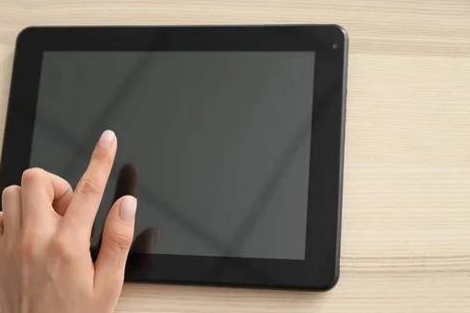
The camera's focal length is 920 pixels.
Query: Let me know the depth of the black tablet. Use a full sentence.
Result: Measured from the camera, the black tablet is 65.8 centimeters away.
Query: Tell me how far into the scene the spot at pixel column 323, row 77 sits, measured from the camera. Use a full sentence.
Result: From the viewpoint of this photo, the spot at pixel column 323, row 77 is 65.7 centimeters away.
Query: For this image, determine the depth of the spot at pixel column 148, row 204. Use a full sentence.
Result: The depth of the spot at pixel column 148, row 204 is 65.1 centimeters.
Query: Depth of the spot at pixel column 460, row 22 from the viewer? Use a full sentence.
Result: The spot at pixel column 460, row 22 sits 67.3 centimeters from the camera.
